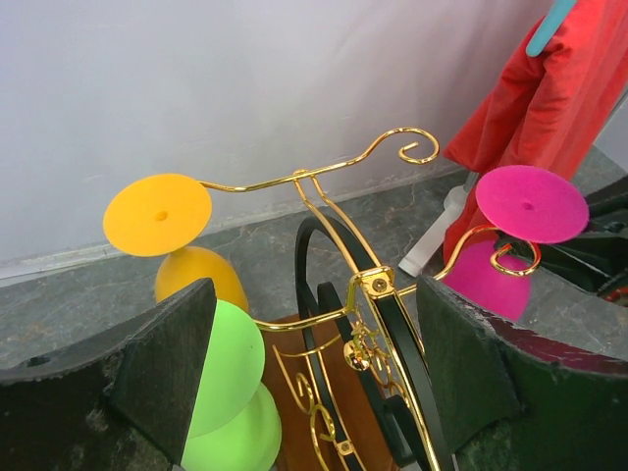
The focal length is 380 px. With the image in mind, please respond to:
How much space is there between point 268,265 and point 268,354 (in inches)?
5.54

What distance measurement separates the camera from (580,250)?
0.275m

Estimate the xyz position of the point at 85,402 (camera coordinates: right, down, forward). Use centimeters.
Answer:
(-4.1, 2.9, 6.6)

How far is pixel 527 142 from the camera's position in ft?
1.121

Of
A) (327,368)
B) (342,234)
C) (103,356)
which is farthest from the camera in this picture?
(327,368)

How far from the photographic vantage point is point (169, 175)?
0.293 meters

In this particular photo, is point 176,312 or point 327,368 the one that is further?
point 327,368

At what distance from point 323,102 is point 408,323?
363 millimetres

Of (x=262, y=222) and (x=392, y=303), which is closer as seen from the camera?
(x=392, y=303)

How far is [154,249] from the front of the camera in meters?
0.254

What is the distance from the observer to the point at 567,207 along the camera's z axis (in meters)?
0.265

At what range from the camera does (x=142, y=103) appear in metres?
0.411

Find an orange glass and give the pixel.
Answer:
(157,214)

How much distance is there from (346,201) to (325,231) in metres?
0.383

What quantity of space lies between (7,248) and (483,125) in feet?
2.052

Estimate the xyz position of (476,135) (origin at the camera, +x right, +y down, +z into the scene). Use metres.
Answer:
(0.184, -0.117, 0.449)

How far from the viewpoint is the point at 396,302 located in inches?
7.95

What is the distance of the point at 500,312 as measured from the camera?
343 millimetres
